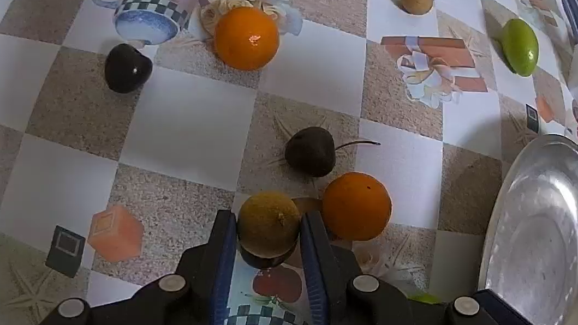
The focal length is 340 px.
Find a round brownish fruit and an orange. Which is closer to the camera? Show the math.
Round brownish fruit: pixel (268, 223), depth: about 12.2 cm
Orange: pixel (357, 206), depth: about 16.0 cm
Compare the depths: 12.2 < 16.0
Closer: round brownish fruit
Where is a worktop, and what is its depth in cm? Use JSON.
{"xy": [171, 130], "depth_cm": 18.4}
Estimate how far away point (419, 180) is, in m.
0.202
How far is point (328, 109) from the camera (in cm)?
20.5
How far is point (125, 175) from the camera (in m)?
0.172
